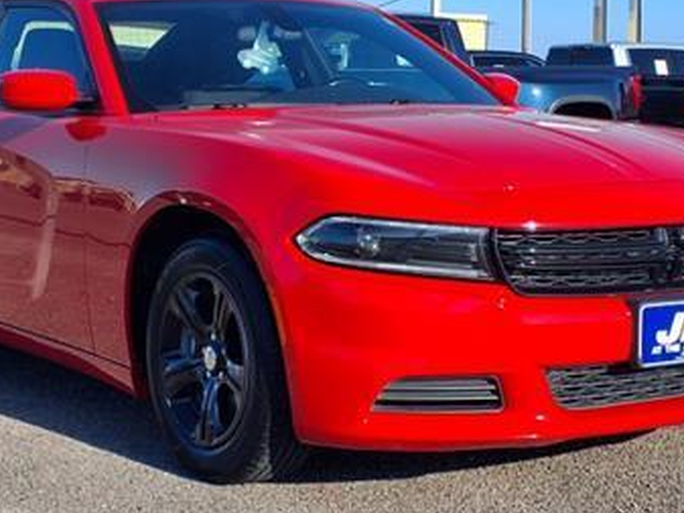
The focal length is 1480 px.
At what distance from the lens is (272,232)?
4024mm

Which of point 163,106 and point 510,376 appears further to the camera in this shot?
point 163,106

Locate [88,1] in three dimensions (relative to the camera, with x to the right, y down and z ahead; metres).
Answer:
(-0.93, -0.94, 5.37)

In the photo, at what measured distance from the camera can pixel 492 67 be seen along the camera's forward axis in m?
21.3

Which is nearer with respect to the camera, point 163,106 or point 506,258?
point 506,258

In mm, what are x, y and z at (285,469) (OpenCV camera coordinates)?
(-163, 610, 4244)

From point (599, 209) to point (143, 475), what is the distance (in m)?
1.61

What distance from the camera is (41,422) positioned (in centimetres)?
520

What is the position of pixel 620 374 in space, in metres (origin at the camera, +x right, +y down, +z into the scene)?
(0.75, 0.32, 4.03)

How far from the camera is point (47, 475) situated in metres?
4.55

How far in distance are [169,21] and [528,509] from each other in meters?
2.31

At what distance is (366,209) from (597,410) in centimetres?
83

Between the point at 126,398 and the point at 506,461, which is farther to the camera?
the point at 126,398

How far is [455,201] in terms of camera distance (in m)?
3.92

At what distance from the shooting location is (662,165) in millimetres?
4358

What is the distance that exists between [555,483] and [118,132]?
1.77m

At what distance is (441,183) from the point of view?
3985 mm

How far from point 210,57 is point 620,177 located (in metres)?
1.71

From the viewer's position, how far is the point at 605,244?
157 inches

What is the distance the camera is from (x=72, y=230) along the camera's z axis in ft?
16.0

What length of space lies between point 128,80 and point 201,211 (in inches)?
35.7
